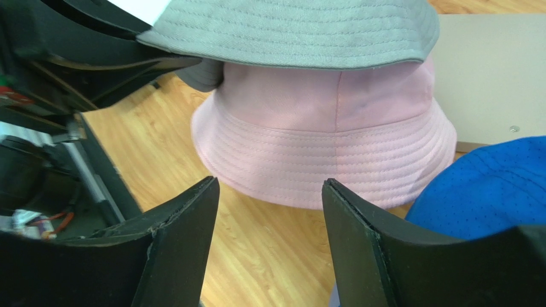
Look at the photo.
Input: How far must the arm move sideways so the gripper is aligned with the pink bucket hat at (327, 147)?
Output: right: 4.3 cm
Input: Given the gripper's current pointing direction, how far ahead of the fingertips is the pink bucket hat at (327, 147)?
Output: 5.0 cm
